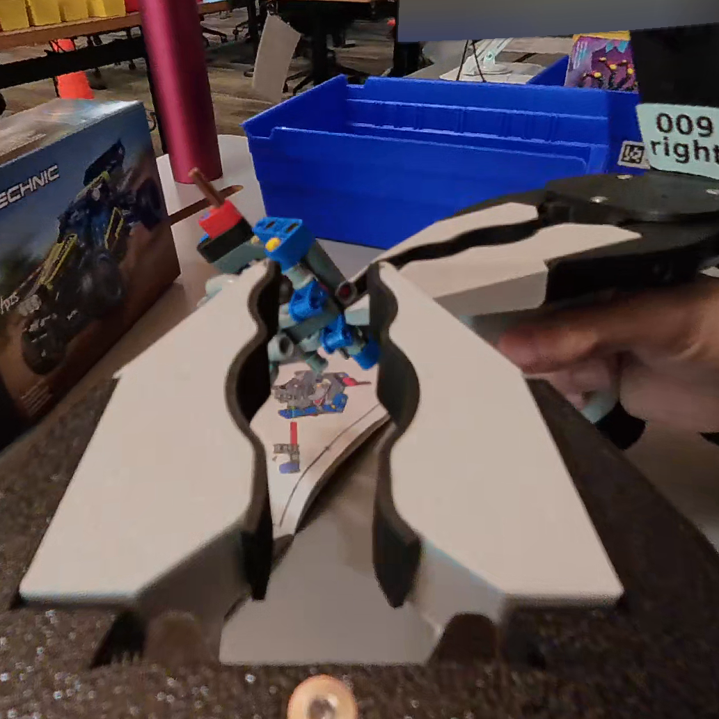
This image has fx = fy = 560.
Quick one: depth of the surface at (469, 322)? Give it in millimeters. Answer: 193 mm
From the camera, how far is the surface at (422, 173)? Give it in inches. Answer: 17.0 in
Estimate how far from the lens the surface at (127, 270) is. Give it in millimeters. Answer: 384 mm
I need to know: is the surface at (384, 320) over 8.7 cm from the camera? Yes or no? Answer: yes
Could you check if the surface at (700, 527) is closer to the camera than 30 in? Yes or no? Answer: yes
